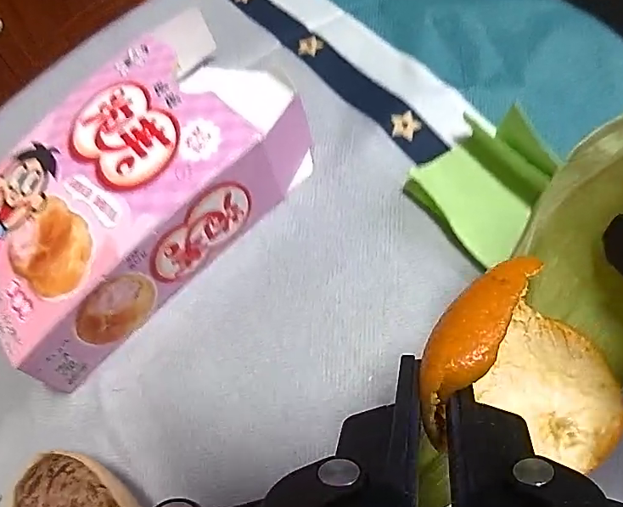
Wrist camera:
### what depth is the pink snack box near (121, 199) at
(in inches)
The camera is 9in from the pink snack box near (121, 199).

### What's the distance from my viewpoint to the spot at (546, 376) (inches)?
The camera is 5in from the spot at (546, 376).

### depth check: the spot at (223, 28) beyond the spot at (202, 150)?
Yes.

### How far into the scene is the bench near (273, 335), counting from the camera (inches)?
It's roughly 9in from the lens.

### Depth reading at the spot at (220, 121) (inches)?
I'd estimate 9in.

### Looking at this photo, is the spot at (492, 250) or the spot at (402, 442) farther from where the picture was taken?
The spot at (492, 250) is deeper.

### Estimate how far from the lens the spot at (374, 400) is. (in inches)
The depth is 8in.

